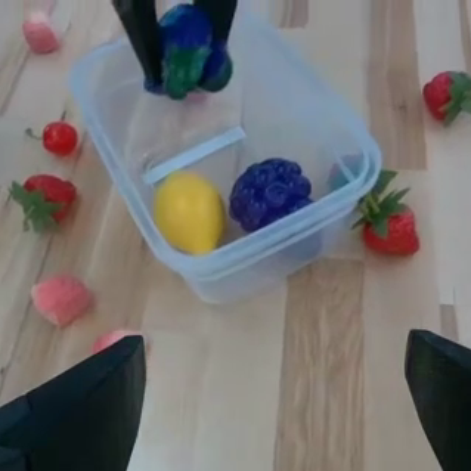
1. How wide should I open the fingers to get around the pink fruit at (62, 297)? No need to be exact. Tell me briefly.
Close to 3 cm.
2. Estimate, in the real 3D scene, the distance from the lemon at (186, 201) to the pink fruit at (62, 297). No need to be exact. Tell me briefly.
9 cm
